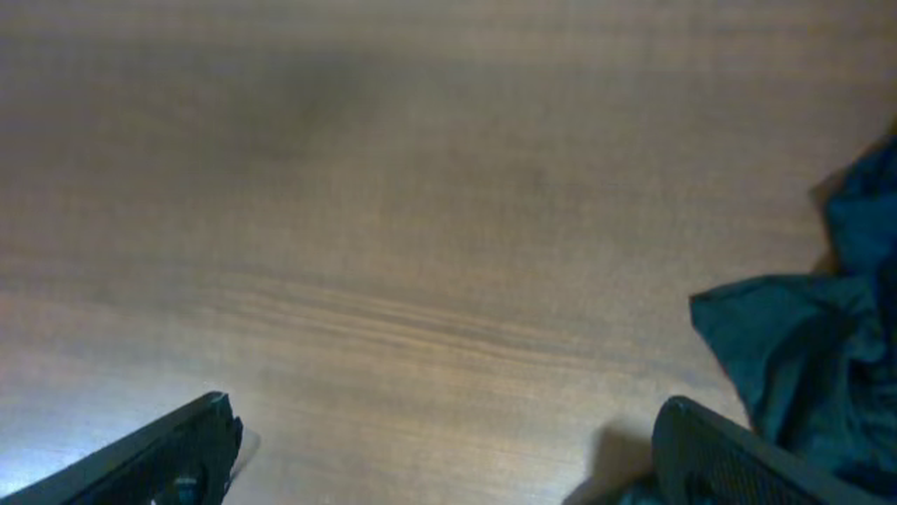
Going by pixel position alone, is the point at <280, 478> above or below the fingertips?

The point at <280, 478> appears below the fingertips in the 2D image.

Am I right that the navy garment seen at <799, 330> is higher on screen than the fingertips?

Yes.

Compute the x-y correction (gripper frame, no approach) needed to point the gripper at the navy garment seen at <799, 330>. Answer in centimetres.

Move 27.1 cm right and 12.7 cm down.

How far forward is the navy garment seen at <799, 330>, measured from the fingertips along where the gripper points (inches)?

8.6 in in the pointing direction.

